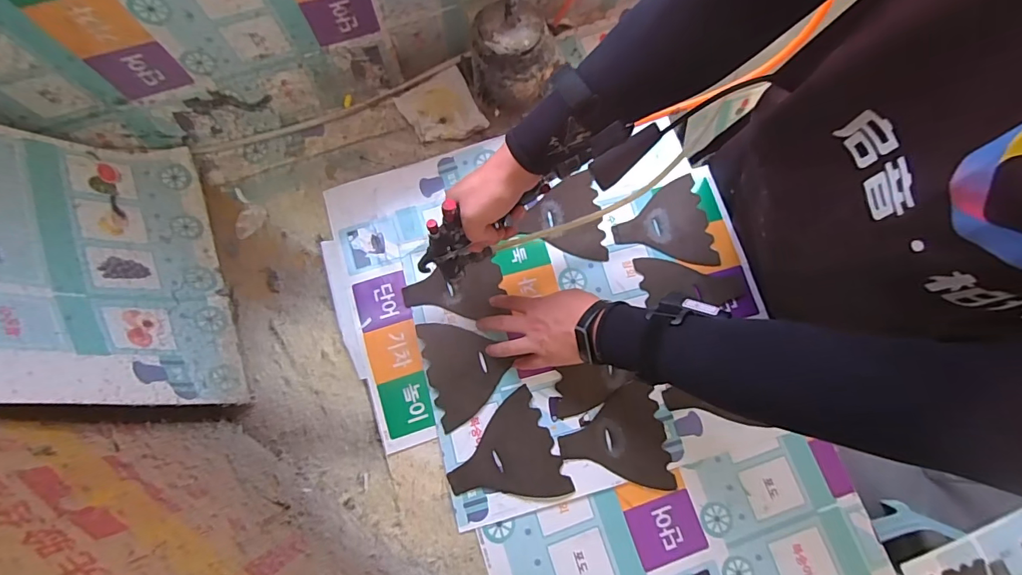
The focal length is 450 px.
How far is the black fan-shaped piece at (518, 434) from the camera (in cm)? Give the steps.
Edge pixels: (447, 478), (570, 478)
True span ~ 15.0 cm
Span in the image = 570 - 447 = 123 px
Distance = focal length * true span / span in the image = 450 * 15.0 / 123 = 54.9 cm
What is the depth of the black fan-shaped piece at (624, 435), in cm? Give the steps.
Edge pixels: (557, 439), (666, 439)
True span ~ 13.5 cm
Span in the image = 666 - 557 = 109 px
Distance = focal length * true span / span in the image = 450 * 13.5 / 109 = 55.7 cm
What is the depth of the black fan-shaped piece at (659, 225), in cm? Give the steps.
Edge pixels: (613, 238), (714, 238)
True span ~ 14.1 cm
Span in the image = 714 - 613 = 101 px
Distance = focal length * true span / span in the image = 450 * 14.1 / 101 = 62.8 cm
